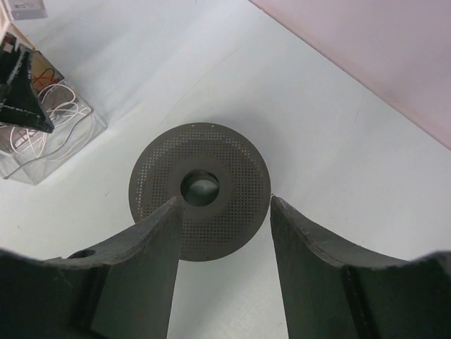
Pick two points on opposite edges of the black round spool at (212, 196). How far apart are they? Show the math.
Physical size ≈ 19.7 cm
Edge pixels: (149, 145), (255, 232)
Apparent size = √((255 − 149)² + (232 − 145)²) = 137 px
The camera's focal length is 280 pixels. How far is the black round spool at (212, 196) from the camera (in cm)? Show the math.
Distance = focal length × physical size / apparent size = 280 × 19.7 / 137 = 40.3 cm
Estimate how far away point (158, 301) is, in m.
0.095
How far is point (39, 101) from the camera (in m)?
0.369
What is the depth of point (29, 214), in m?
0.440
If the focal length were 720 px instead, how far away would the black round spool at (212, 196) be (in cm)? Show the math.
Distance = focal length × physical size / apparent size = 720 × 19.7 / 137 = 103.5 cm
